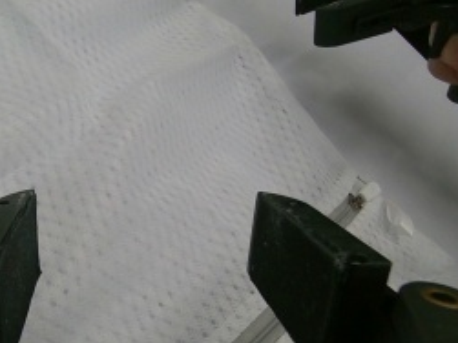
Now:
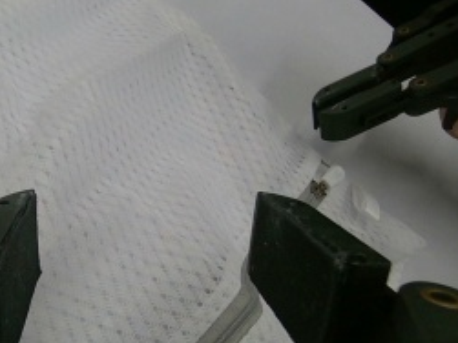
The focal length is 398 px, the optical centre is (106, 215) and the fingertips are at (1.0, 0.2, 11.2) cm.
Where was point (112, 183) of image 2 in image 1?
[175, 176]
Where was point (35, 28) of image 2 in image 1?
[105, 29]
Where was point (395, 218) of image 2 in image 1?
[425, 235]
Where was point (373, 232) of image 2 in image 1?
[405, 247]
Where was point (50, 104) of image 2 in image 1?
[119, 99]
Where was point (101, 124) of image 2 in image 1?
[164, 122]
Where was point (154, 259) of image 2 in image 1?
[201, 260]
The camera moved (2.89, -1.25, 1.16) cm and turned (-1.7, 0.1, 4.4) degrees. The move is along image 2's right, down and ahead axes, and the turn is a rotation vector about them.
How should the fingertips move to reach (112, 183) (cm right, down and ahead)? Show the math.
Same point in image 1: (175, 176)
Lens distortion: small
Without the rotation = (175, 176) rotated by (1.7, -0.1, -4.4) degrees = (171, 159)
Disparity in x = 171 - 112 = 59 px
Pixels from centre = 171 - 106 = 65 px
Depth = (focal length * move right - pixels from centre * move ahead) / disparity = (398 * 2.89 - 65 * 1.16) / 59 = (1150.22 - 75.4) / 59 = 1074.82 / 59 = 18.2 cm
Right of the camera = (x - centre x) * depth / focal length = (112 - 106) * 18.2 / 398 = 0.3 cm
Down from the camera = (y - centre y) * depth / focal length = (183 - 215) * 18.2 / 398 = -1.5 cm
Offset = (right, down, depth) - fingertips = (0.3, -1.5, 18.2) - (1.0, 0.2, 11.2) = (-0.7, -1.7, 7.0) cm
Between the fingers? no
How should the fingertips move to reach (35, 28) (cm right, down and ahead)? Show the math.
Same point in image 1: (105, 29)
Lens distortion: small
Without the rotation = (105, 29) rotated by (1.7, -0.1, -4.4) degrees = (89, 15)
Disparity in x = 89 - 35 = 54 px
Pixels from centre = 89 - 106 = -17 px
Depth = (focal length * move right - pixels from centre * move ahead) / disparity = (398 * 2.89 - (-17) * 1.16) / 54 = (1150.22 - (-19.72)) / 54 = 1169.94 / 54 = 21.7 cm
Right of the camera = (x - centre x) * depth / focal length = (35 - 106) * 21.7 / 398 = -3.9 cm
Down from the camera = (y - centre y) * depth / focal length = (28 - 215) * 21.7 / 398 = -10.2 cm
Offset = (right, down, depth) - fingertips = (-3.9, -10.2, 21.7) - (1.0, 0.2, 11.2) = (-4.9, -10.4, 10.5) cm
Between the fingers? no
